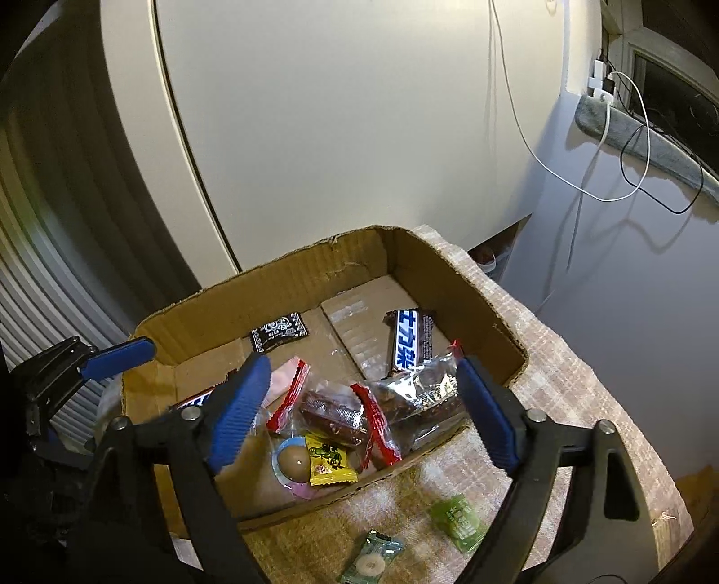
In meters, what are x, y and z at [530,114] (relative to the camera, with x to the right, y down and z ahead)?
(0.290, -0.288, 0.341)

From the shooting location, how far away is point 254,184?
0.213 meters

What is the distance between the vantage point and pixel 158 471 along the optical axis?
11.8 centimetres

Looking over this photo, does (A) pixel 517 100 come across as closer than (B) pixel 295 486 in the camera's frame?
No

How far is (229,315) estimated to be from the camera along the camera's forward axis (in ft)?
0.711

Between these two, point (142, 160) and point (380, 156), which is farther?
point (380, 156)

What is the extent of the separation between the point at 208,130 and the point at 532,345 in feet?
1.048

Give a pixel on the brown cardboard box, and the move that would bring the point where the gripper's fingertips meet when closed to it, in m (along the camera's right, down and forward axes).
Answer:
[314, 265], offset (-0.041, -0.052, 0.104)

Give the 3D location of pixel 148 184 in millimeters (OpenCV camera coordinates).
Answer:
(-156, -73, 149)

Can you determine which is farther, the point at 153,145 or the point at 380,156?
the point at 380,156

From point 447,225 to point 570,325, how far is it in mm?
495

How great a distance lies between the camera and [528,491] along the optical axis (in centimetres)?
4.0

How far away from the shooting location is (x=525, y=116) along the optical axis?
1.103 ft

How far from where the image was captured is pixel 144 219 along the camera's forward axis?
0.264 m

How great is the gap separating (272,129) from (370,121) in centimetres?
9.4

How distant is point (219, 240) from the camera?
0.219 m

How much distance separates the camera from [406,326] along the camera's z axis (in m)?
0.204

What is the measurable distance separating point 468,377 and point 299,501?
142mm
